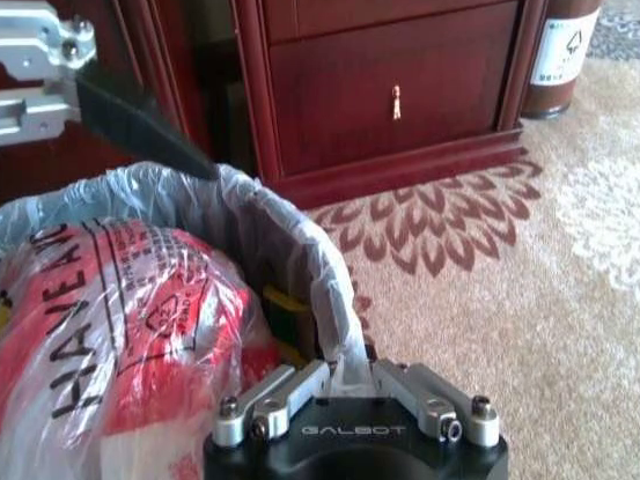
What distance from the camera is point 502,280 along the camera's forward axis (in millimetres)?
683

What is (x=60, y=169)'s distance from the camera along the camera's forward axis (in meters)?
0.558

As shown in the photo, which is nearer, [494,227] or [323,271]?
[323,271]

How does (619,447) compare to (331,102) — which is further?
(331,102)

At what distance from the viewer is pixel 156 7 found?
469 millimetres

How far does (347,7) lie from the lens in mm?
636

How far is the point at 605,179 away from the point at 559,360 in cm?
40.5

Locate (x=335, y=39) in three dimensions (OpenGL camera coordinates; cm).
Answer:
(2.7, 26.6, -66.3)

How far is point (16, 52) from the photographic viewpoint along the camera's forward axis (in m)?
0.135

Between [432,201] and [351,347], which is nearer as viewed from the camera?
[351,347]

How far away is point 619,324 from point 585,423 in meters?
0.169

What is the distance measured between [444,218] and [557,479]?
1.302 feet

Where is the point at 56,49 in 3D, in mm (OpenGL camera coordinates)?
(-98, 53, -139)

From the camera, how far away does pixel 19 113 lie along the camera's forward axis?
13.8 centimetres

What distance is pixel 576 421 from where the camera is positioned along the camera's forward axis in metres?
0.537

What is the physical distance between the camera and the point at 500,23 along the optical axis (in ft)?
2.304

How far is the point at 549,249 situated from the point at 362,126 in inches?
15.83
